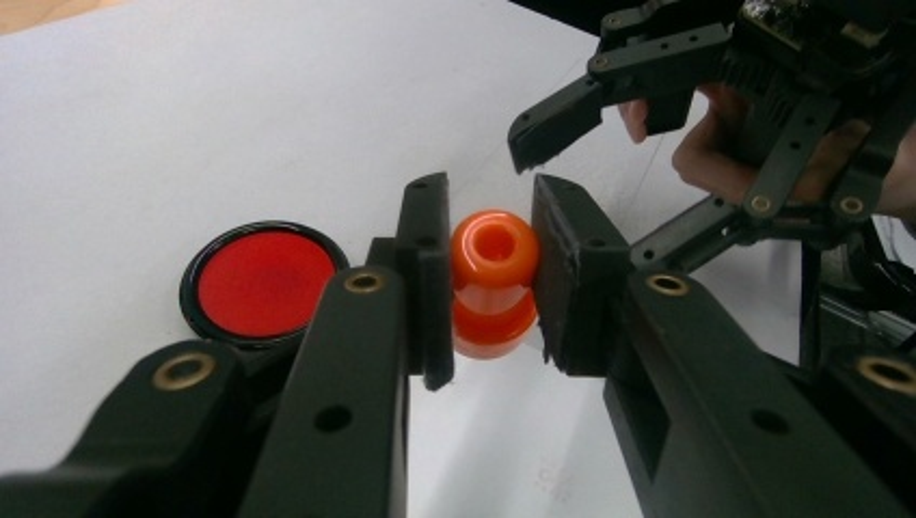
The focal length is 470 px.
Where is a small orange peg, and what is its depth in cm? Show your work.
Pixel: (493, 240)
Edges: (495, 210), (495, 357)
Span in pixels = 357 - 210 = 147 px
Physical span ≈ 3.5 cm
Depth = focal length * physical span / span in pixels = 470 * 3.5 / 147 = 11.2 cm
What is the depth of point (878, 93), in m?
0.145
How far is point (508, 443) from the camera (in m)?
0.185
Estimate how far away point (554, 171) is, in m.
0.303
